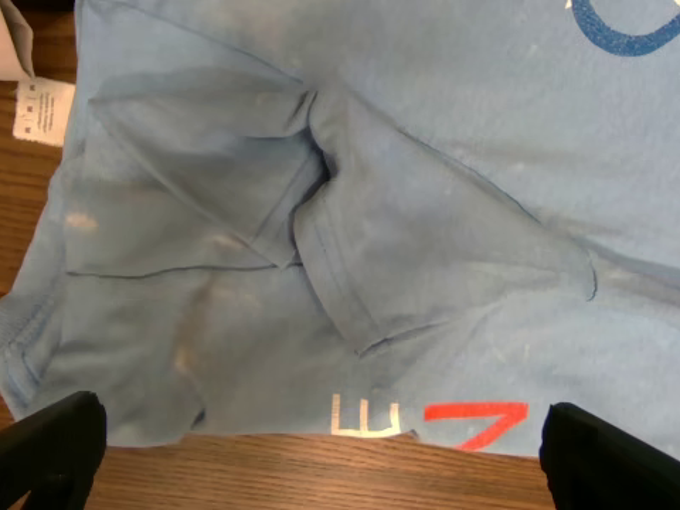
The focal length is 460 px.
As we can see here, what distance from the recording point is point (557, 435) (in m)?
0.092

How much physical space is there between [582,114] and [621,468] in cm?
17.4

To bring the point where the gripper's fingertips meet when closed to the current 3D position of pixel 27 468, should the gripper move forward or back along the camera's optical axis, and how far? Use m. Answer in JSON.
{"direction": "back", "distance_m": 0.024}

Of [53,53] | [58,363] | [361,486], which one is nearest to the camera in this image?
[53,53]

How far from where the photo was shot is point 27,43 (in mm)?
147

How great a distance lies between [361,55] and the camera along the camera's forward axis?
0.194 m

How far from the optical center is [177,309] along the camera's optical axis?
21.0 centimetres

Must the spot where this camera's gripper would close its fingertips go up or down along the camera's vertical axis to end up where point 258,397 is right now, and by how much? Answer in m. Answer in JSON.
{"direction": "down", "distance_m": 0.035}

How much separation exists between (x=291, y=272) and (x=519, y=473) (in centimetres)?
15.8

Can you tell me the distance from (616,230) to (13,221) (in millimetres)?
273

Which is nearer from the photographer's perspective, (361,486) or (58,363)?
(58,363)

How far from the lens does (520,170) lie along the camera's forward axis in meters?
0.207

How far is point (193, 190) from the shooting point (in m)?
0.200

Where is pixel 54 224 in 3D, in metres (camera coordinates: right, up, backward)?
(-0.126, 0.014, -0.199)

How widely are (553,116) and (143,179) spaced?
0.593 feet

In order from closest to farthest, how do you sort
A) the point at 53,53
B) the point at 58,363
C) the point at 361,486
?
the point at 53,53, the point at 58,363, the point at 361,486

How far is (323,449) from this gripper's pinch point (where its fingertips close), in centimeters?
14.8

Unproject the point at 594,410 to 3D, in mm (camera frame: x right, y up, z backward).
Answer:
(128, -78, -233)

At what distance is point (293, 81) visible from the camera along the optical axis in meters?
0.194

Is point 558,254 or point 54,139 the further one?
point 558,254

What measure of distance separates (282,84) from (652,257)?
7.39 inches

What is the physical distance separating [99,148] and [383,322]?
147mm

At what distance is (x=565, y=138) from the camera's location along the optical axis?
20.5cm

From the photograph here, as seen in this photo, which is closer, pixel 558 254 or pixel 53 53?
pixel 53 53

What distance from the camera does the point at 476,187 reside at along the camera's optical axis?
20.7 cm

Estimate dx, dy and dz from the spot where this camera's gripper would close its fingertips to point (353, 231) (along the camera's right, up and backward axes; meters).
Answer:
(0.009, 0.045, -0.112)

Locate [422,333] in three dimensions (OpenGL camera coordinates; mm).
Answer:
(39, -37, -219)
